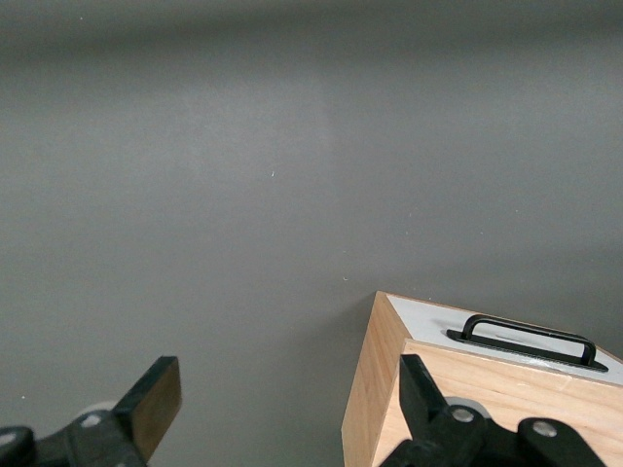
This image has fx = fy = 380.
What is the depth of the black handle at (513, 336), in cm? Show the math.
Physical size ≈ 16.2 cm
Endpoints: (463, 326), (596, 353)
Size in pixels = sqrt((596 - 463)^2 + (353 - 326)^2) = 136 px
Distance = focal length * physical size / size in pixels = 380 * 16.2 / 136 = 45.3 cm
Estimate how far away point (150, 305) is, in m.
0.626
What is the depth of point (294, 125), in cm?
58.6
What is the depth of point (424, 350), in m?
0.411
